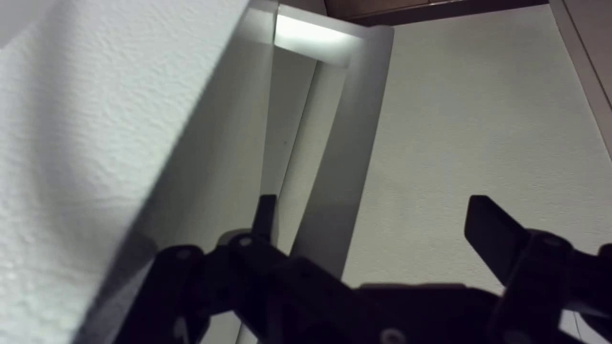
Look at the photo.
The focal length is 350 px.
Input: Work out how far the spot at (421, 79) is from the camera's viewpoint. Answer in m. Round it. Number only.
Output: 1.17
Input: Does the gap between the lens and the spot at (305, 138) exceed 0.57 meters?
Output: Yes
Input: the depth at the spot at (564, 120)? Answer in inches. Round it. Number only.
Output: 37
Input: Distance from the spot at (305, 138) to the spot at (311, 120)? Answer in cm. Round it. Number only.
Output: 8
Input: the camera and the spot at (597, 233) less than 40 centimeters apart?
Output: No
